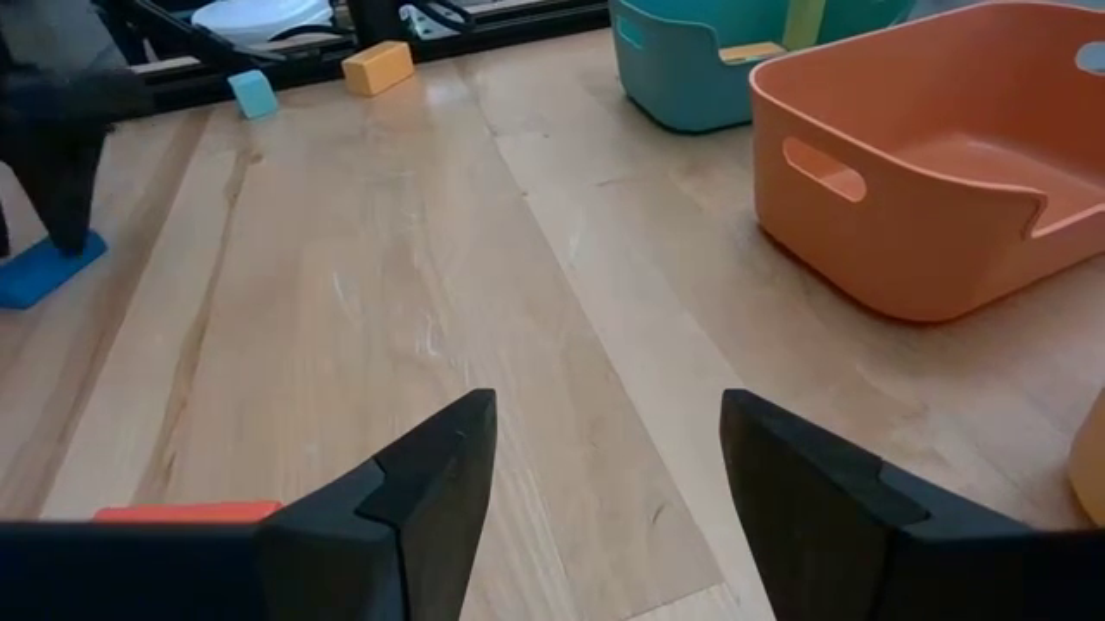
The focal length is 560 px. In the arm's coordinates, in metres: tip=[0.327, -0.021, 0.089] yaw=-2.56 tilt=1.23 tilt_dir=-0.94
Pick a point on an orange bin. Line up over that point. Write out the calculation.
Orange bin: pixel (929, 119)
Where the gripper would land: (635, 611)
Offset right in the image ≈ 0.211 m
Offset up in the image ≈ 0.270 m
Image right, in the arm's axes = (cos(yaw), sin(yaw)) = (cos(-2.56), sin(-2.56)) = (-0.836, -0.549)
Image up, in the arm's axes = (-sin(yaw), cos(yaw)) = (0.549, -0.836)
Move = offset right × image right + offset up × image up = 0.211 × (-0.836, -0.549) + 0.270 × (0.549, -0.836) = (-0.028, -0.342) m
Goal = tip + move = (0.327, -0.021) + (-0.028, -0.342) = (0.299, -0.363) m
Length of the move = √((-0.028)² + (-0.342)²) = 0.343 m
Lined up before the move (within 0.02 m)? 0.343 ≥ 0.02, so no
